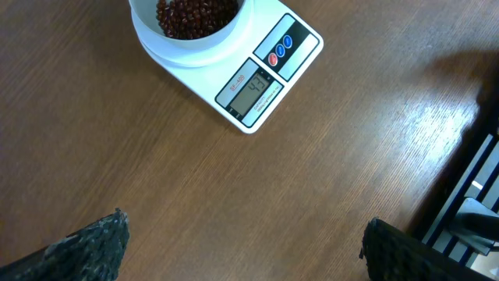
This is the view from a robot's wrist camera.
fingertip plane to the display at (257, 85): 9.1 inches
required TCP move to reach the scale at (242, 73): 0.4 inches left / 0.4 inches up / 9.3 inches forward
sideways move to the display at (257, 85): 0.4 inches right
